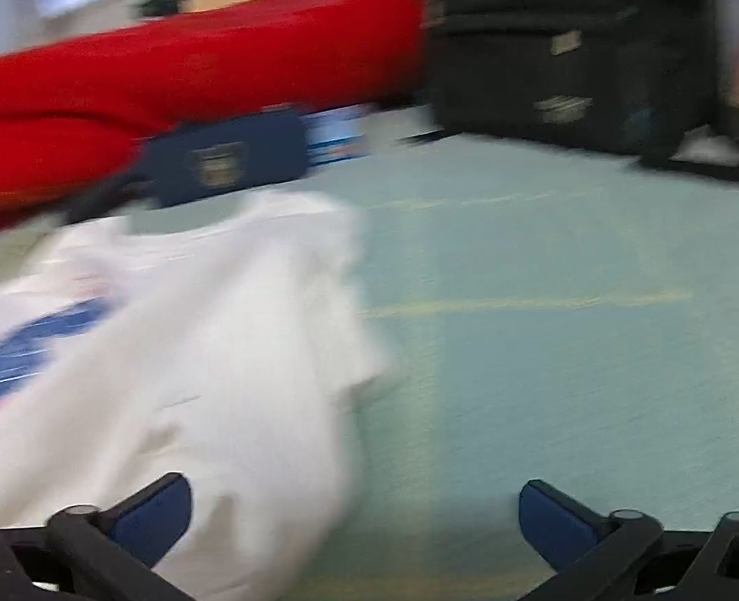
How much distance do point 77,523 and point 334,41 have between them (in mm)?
666

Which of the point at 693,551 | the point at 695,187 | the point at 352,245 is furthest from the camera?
the point at 695,187

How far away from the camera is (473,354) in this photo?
229 mm

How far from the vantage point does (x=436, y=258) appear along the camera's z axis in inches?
12.24

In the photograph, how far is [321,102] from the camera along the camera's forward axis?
663mm

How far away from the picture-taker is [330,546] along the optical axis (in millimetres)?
156

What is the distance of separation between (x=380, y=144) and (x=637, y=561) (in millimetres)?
537

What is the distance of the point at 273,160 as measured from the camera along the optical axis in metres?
0.510

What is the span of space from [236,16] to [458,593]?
785 mm

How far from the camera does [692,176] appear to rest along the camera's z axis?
1.323ft

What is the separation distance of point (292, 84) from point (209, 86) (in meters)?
0.110

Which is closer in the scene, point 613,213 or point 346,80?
point 613,213

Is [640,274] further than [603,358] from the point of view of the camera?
Yes

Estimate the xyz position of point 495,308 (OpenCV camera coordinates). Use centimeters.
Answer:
(6.4, 0.3, 25.9)

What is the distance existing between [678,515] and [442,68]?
53.7 centimetres

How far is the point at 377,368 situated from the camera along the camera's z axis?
0.228 m

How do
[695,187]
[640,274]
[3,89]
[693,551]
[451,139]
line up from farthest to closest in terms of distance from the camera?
[3,89] > [451,139] > [695,187] > [640,274] > [693,551]

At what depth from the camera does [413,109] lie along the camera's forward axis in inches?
27.82

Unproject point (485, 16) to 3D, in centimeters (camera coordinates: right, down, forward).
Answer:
(12.6, -31.3, 49.3)

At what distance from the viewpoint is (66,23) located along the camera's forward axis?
1.972m

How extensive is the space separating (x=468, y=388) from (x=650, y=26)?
17.46 inches

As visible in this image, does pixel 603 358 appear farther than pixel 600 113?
No

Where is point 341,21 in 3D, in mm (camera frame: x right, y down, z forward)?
(-35, -378, 621)
